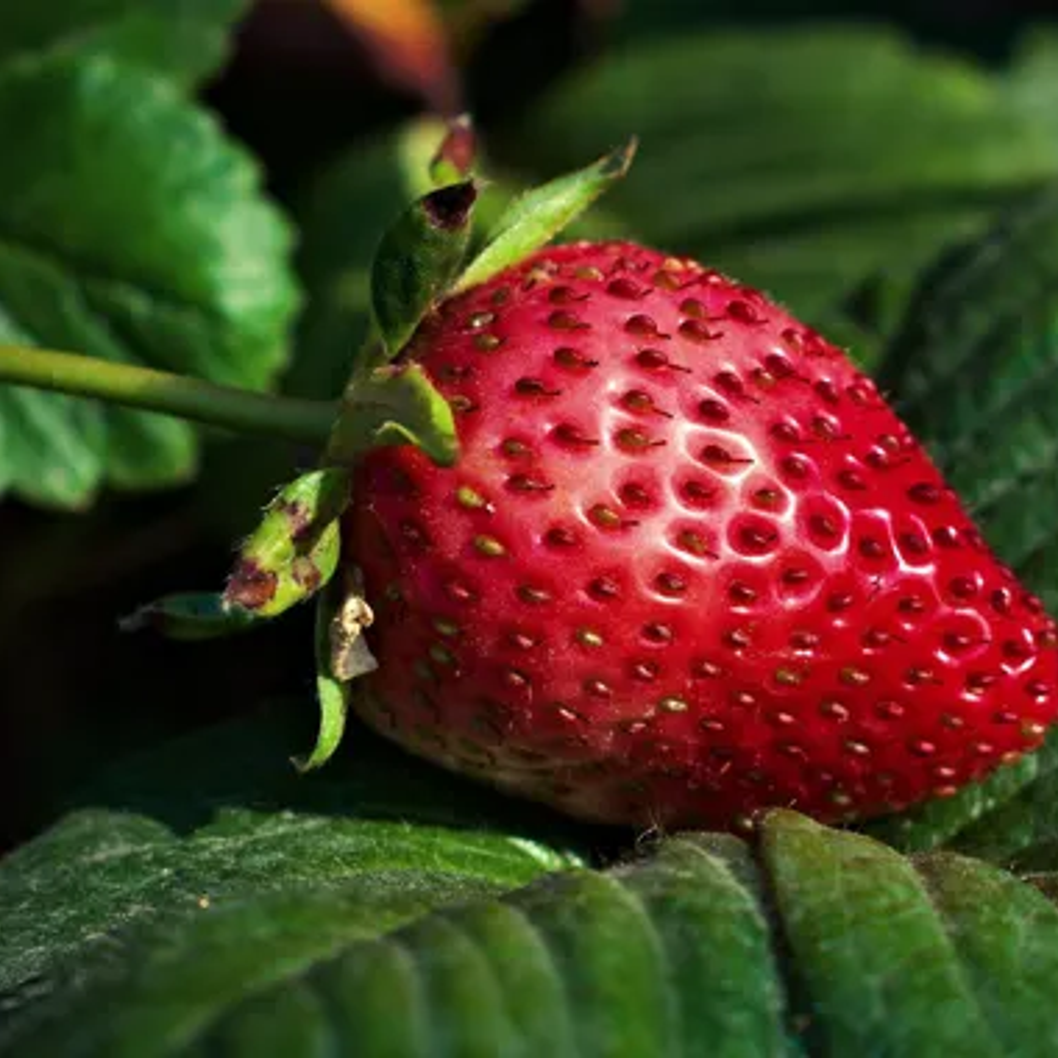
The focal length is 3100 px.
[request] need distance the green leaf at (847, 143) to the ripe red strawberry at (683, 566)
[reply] approximately 4.0 inches
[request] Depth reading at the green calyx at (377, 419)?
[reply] approximately 6.1 inches
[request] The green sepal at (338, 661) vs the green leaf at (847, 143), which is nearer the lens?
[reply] the green sepal
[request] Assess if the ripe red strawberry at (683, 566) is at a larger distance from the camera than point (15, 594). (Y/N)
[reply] N
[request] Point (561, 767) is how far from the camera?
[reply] approximately 6.4 inches
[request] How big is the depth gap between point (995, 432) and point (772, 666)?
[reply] approximately 1.1 inches
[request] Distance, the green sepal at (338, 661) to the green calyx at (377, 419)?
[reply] approximately 0.5 inches
